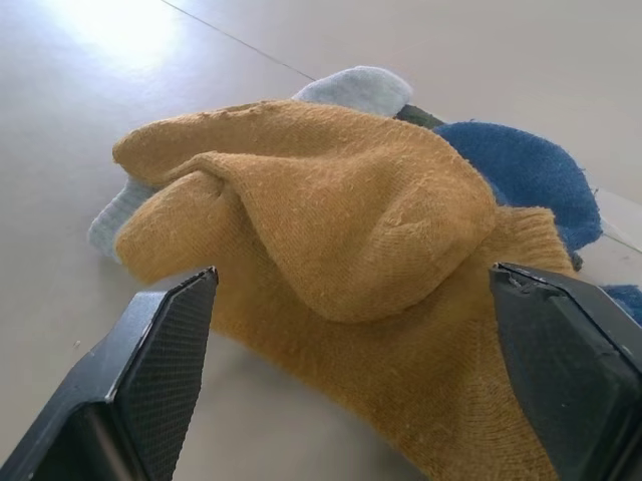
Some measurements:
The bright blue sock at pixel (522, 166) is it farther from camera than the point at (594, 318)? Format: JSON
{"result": true}
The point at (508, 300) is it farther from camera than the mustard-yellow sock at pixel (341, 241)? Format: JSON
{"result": false}
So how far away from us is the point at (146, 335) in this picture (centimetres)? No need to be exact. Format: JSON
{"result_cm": 7}
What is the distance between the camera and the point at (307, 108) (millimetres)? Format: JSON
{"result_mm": 168}
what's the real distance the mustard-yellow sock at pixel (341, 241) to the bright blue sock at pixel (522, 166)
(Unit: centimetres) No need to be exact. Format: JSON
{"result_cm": 9}
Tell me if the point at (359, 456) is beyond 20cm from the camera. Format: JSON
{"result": false}
